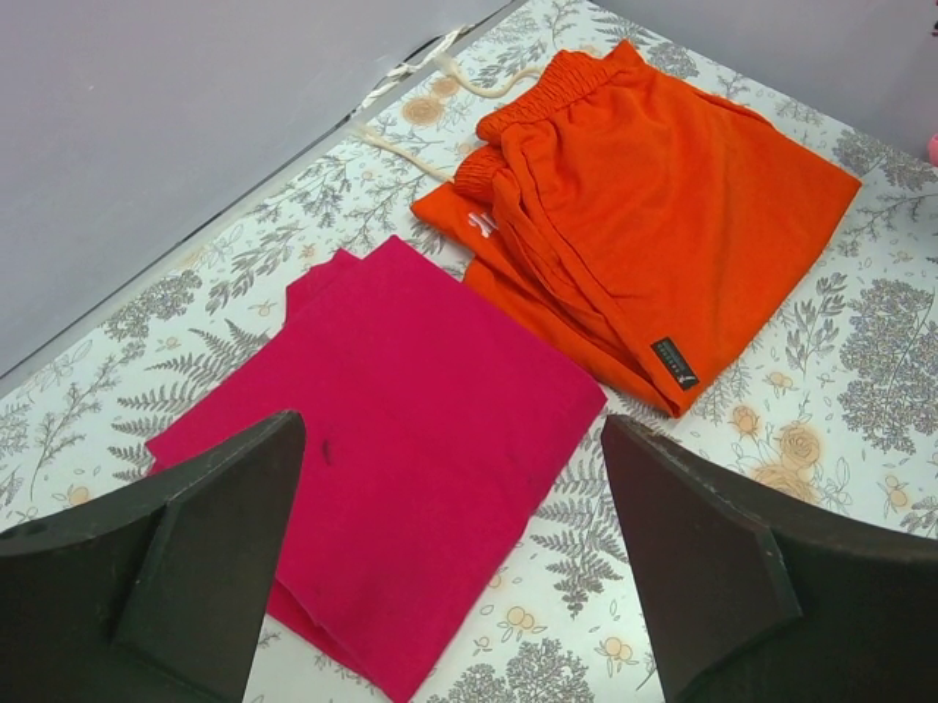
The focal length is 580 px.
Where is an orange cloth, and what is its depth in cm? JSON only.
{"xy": [660, 218], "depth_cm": 44.1}
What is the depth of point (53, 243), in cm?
41.9
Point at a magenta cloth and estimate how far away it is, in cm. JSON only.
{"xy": [444, 416], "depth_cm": 38.9}
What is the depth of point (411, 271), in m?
0.443
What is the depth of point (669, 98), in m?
0.484
